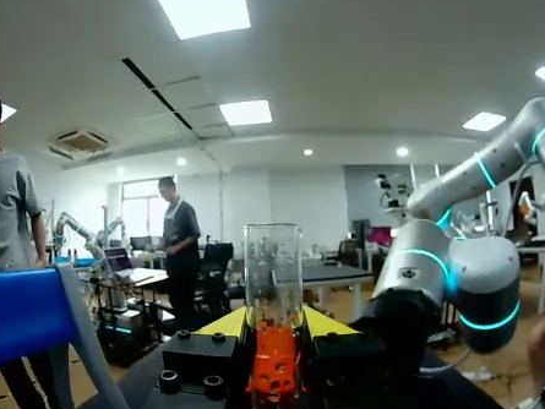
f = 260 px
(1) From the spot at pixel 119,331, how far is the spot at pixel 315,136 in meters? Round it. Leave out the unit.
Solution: 3.6
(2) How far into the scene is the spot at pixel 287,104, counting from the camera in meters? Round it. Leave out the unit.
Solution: 3.1
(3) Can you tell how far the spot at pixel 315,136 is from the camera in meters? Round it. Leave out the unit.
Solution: 3.9
